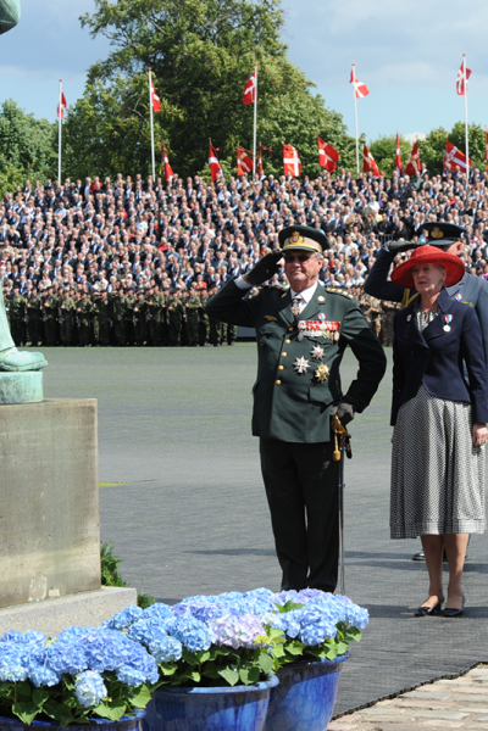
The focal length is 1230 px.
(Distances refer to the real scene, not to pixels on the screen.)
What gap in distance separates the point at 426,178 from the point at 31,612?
31985 mm

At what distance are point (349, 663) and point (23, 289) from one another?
1377 inches

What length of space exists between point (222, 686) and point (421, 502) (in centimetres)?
287

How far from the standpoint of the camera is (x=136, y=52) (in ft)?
217

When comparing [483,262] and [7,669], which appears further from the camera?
[483,262]

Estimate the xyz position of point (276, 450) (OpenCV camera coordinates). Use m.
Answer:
(0.15, 0.39, 5.59)

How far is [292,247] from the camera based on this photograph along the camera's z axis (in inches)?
215

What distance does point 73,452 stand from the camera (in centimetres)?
421

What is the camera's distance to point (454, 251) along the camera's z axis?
6410 millimetres

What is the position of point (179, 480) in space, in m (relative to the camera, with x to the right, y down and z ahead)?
(-0.55, 0.98, 10.44)

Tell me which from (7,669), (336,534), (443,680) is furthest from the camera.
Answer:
(336,534)

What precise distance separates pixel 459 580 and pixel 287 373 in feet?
4.61

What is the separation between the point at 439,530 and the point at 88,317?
31280mm

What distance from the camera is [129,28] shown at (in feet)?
220

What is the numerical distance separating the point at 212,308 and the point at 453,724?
245cm

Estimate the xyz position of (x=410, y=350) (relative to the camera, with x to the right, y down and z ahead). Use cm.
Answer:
(83, -8, 609)

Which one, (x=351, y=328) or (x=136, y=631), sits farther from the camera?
(x=351, y=328)

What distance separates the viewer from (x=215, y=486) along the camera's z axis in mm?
10062

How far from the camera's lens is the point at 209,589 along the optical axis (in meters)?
6.28

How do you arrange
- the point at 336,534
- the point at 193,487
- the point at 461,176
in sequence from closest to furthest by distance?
the point at 336,534, the point at 193,487, the point at 461,176

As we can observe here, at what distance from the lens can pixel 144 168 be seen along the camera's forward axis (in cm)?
6519

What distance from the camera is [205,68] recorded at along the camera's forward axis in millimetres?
65000

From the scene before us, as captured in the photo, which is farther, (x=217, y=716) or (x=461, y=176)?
(x=461, y=176)
